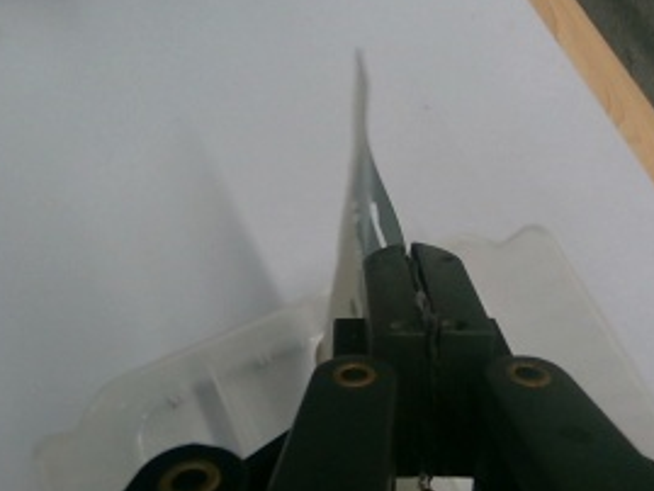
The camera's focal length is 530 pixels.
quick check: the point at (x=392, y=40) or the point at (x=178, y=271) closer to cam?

the point at (x=178, y=271)

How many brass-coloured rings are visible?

Three

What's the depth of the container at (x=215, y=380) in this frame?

about 304 mm

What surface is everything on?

A white tabletop with a wood-coloured edge

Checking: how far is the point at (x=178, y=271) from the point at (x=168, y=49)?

about 164 mm

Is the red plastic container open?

The plastic container isn't red; it's clear and cloudy-looking.

